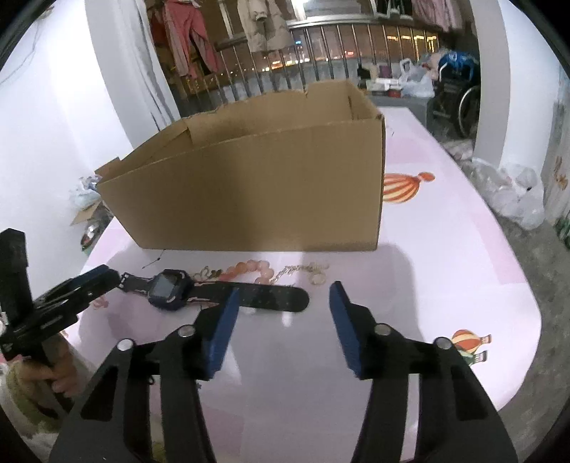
Query: how far away is the open cardboard box located at column 264, row 185 from the pink tablecloth located at column 445, row 256
In millimeters, please. A rough figure will do. Write numbers in words.
Result: one hundred sixty-seven millimetres
Query: Please tell me the depth of the pink tablecloth located at column 445, row 256 as seen from the camera. In millimeters, please. A rough figure will do. Write numbers in words.
Result: one hundred fifty-five millimetres
Query: Distance of point column 214, row 99 from the lens in millimeters? A rough figure will do. Write numbers in words.
Result: two thousand fifty-six millimetres
Query: Camera-to-open cardboard box located at column 264, row 185 range in millimeters? A rough figure will do. Write numbers in words.
Result: one hundred fifty millimetres
Query: Of point column 416, row 278 and point column 120, row 254, which lies nearer to the camera?
Result: point column 416, row 278
